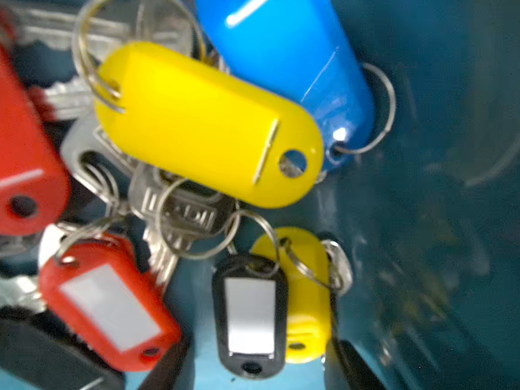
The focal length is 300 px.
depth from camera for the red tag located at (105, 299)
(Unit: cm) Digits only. 7.9
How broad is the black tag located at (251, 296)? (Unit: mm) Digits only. 19
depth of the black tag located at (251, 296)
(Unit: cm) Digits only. 7.7
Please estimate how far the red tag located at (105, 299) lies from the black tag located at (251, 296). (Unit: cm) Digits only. 3.9
